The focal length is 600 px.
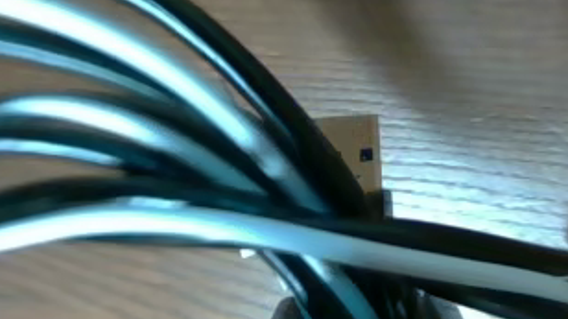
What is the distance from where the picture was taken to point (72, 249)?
0.988ft

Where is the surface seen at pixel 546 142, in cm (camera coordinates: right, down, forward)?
(8.5, -0.5, 18.6)

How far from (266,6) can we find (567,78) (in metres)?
0.109

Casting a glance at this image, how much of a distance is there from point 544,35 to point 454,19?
0.096 feet

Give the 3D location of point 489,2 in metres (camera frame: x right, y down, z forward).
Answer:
(0.066, -0.050, 0.185)

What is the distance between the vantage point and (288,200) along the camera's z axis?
3.33 inches

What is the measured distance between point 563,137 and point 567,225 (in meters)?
0.030

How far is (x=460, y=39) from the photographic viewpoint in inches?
7.54

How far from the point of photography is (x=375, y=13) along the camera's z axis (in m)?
0.203

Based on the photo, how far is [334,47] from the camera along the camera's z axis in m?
0.213

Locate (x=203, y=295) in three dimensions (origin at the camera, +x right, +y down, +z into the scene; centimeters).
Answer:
(-3.4, 5.9, 26.8)

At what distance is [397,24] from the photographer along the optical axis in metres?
0.200

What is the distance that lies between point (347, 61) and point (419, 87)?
2.8 centimetres

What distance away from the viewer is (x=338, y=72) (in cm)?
21.5

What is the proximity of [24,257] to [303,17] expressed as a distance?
0.648ft

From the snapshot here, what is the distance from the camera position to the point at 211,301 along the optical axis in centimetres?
26.7

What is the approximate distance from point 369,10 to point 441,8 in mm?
25

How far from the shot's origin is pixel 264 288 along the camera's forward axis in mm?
252
